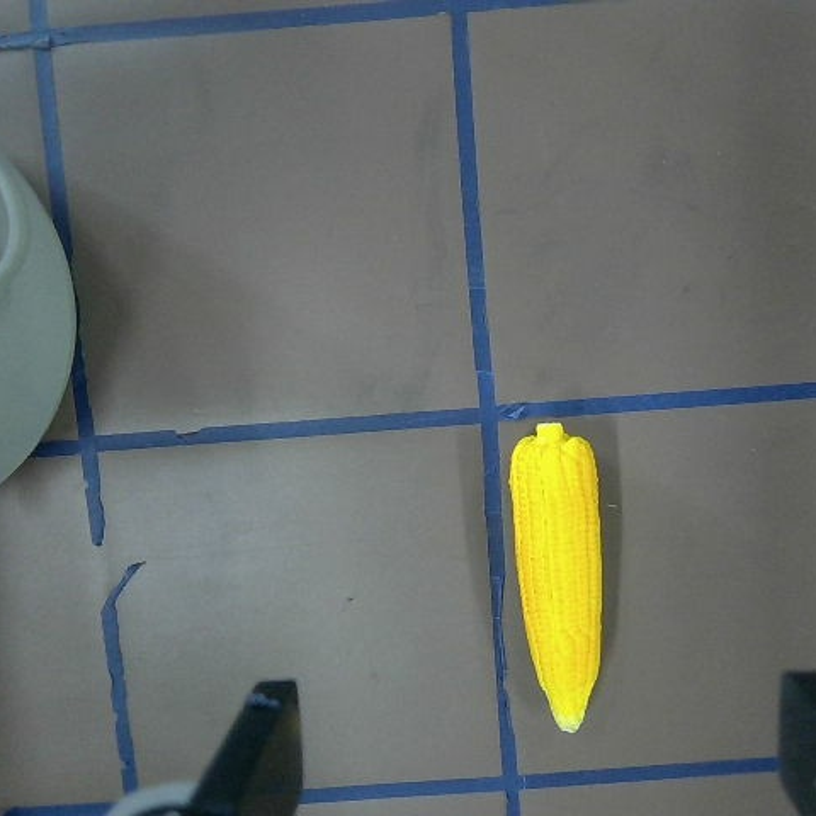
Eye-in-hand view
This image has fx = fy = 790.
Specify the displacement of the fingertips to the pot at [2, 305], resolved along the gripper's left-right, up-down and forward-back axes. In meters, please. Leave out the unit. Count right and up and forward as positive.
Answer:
-0.239, +0.085, +0.222
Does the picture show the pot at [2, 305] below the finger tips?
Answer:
no
